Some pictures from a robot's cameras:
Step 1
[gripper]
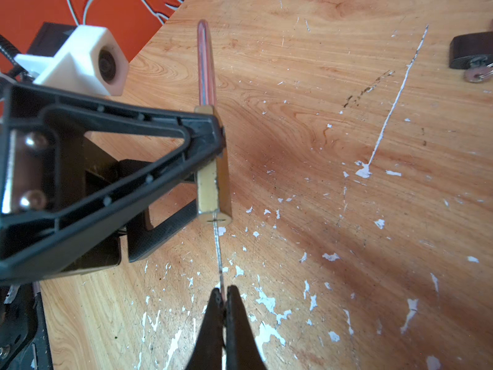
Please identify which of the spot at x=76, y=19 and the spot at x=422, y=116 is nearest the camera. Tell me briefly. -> That would be the spot at x=422, y=116.
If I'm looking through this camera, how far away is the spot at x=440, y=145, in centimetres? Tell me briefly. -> About 18.5 cm.
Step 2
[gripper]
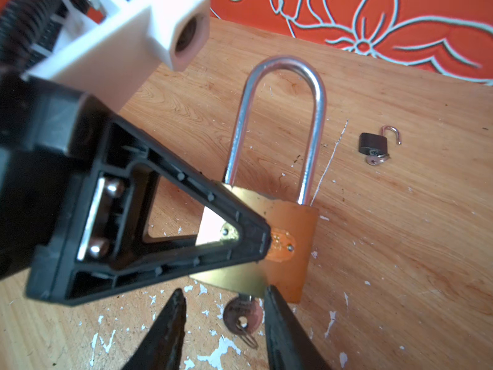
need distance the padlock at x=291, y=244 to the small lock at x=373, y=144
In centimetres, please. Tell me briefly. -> My estimate is 25.3 cm.
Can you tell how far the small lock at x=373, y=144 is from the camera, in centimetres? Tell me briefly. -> Approximately 29.5 cm.
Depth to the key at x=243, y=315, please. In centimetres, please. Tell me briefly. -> Estimated at 10.7 cm.
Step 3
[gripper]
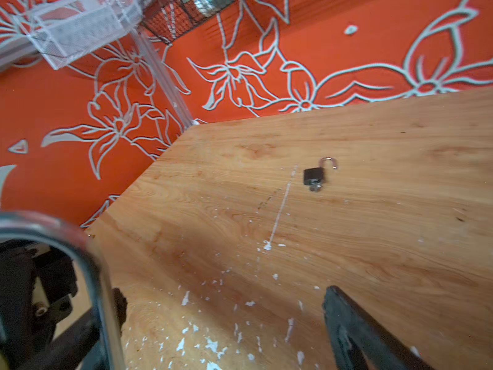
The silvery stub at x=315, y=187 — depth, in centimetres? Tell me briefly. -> The silvery stub at x=315, y=187 sits about 34.7 cm away.
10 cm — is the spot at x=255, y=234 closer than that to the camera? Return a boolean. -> False
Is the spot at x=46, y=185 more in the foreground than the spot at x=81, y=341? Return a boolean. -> False
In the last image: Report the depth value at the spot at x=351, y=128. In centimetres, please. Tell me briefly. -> The depth is 42.4 cm.
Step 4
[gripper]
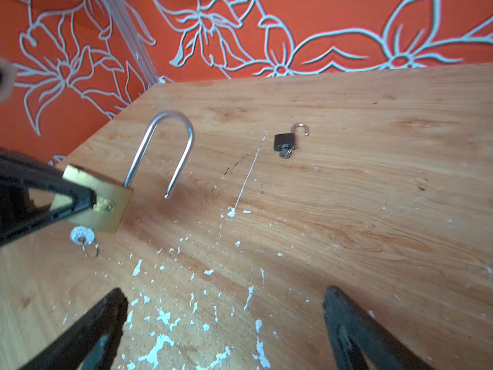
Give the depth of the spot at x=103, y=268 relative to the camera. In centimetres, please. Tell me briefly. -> 27.1 cm.
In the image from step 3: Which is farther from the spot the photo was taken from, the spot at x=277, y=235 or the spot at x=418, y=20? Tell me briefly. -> The spot at x=418, y=20, it's more distant.
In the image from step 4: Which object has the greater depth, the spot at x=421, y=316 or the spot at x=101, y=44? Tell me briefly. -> The spot at x=101, y=44 is further.
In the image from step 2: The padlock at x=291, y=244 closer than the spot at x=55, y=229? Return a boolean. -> False
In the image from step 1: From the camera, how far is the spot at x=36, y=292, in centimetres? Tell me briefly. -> Looks like 26.8 cm.
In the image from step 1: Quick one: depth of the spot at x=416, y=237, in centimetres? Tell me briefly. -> 16.5 cm, roughly.
